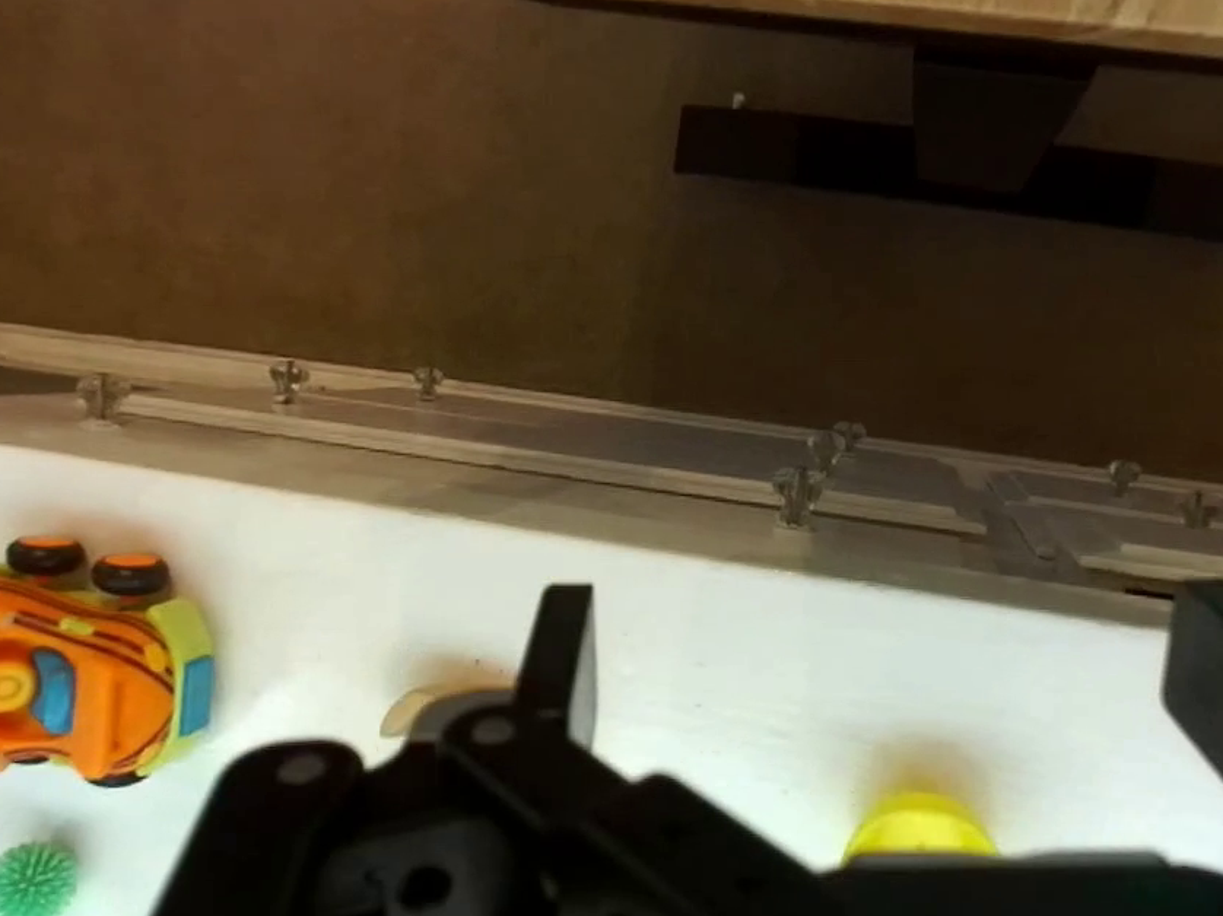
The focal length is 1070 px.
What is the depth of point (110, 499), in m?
0.465
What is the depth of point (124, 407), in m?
0.687
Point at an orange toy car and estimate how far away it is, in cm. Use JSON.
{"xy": [59, 676], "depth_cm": 42.2}
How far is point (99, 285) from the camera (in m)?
1.369
